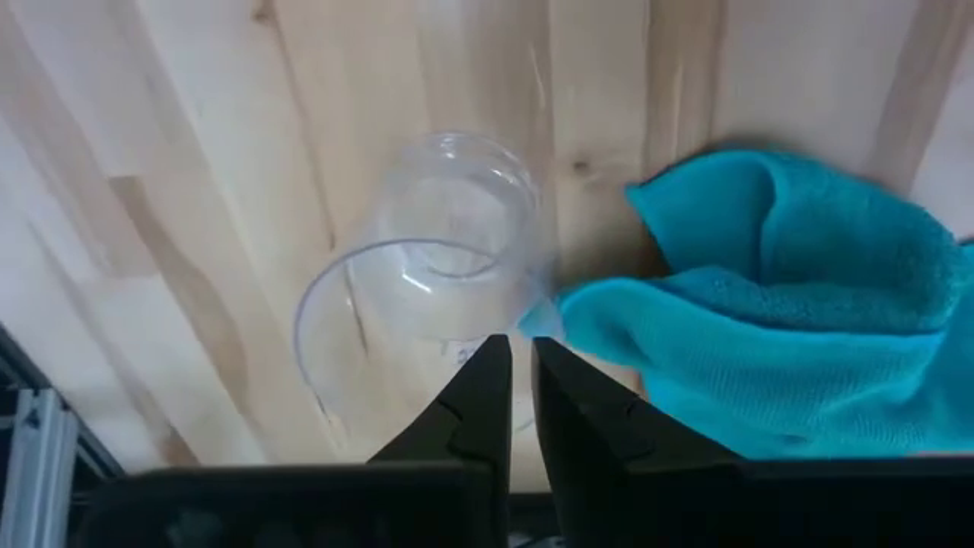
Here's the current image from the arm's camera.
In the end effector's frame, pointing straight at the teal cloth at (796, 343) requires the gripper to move down.
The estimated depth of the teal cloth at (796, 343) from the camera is 16.8 centimetres.
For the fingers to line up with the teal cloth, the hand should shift 9.6 centimetres to the right.
